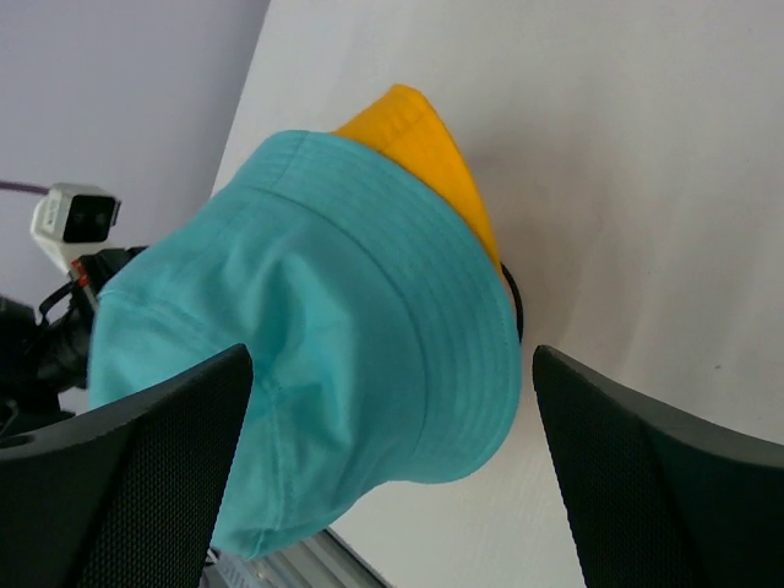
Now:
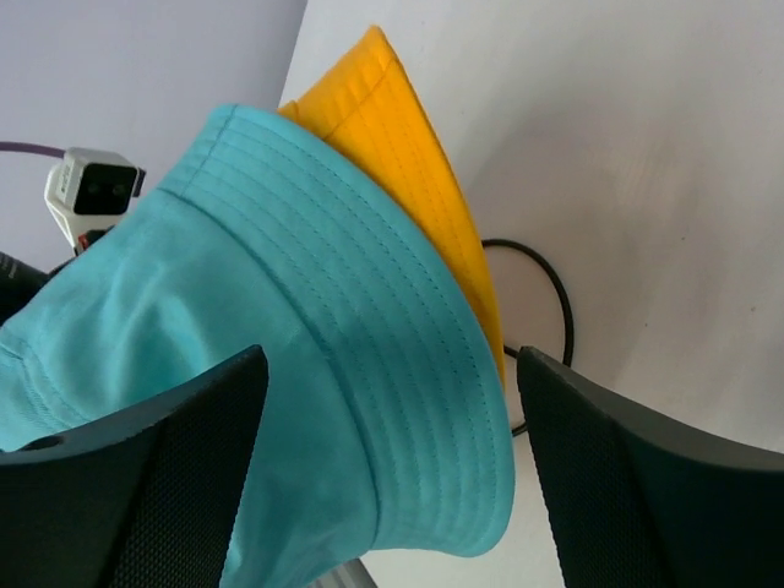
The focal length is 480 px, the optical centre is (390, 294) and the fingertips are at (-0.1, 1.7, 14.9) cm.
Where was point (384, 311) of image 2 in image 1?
[438, 269]
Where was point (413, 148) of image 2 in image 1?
[445, 163]
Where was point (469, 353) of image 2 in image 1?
[494, 298]
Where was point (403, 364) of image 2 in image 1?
[452, 306]
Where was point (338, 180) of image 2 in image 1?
[398, 183]
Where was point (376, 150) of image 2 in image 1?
[418, 163]
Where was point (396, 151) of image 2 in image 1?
[433, 164]
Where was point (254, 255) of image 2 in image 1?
[342, 230]
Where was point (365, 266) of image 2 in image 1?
[423, 239]
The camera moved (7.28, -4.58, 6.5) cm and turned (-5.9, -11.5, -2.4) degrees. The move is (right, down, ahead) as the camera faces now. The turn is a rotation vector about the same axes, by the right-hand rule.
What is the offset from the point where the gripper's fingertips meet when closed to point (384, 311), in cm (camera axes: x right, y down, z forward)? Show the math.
Match in image 1: (438, 269)
Lens distortion: small
With the camera's turn undone = (438, 269) rotated by (5.9, 11.5, 2.4) degrees = (542, 221)
Shift in x = 542 − 384 = 158 px
Pixels from centre = 542 − 390 = 152 px
Depth = (focal length × move right − pixels from centre × move ahead) ÷ shift = (480 × 7.28 − 152 × 6.5) ÷ 158 = (3494.4 − 988) ÷ 158 = 2506.4 ÷ 158 = 15.9 cm
Right of the camera = (x − centre x) × depth ÷ focal length = (384 − 390) × 15.9 ÷ 480 = -0.2 cm
Down from the camera = (y − centre y) × depth ÷ focal length = (311 − 294) × 15.9 ÷ 480 = 0.6 cm
Offset = (right, down, depth) − fingertips = (-0.2, 0.6, 15.9) − (-0.1, 1.7, 14.9) = (-0.1, -1.1, 1.0) cm
Between the fingers? maybe
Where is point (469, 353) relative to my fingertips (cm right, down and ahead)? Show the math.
Match in image 1: (494, 298)
Lens distortion: small
With the camera's turn undone = (494, 298) rotated by (5.9, 11.5, 2.4) degrees = (602, 254)
Shift in x = 602 − 469 = 133 px
Pixels from centre = 602 − 390 = 212 px
Depth = (focal length × move right − pixels from centre × move ahead) ÷ shift = (480 × 7.28 − 212 × 6.5) ÷ 133 = (3494.4 − 1378) ÷ 133 = 2116.4 ÷ 133 = 15.9 cm
Right of the camera = (x − centre x) × depth ÷ focal length = (469 − 390) × 15.9 ÷ 480 = 2.6 cm
Down from the camera = (y − centre y) × depth ÷ focal length = (353 − 294) × 15.9 ÷ 480 = 2.0 cm
Offset = (right, down, depth) − fingertips = (2.6, 2.0, 15.9) − (-0.1, 1.7, 14.9) = (2.7, 0.3, 1.0) cm
Between the fingers? maybe
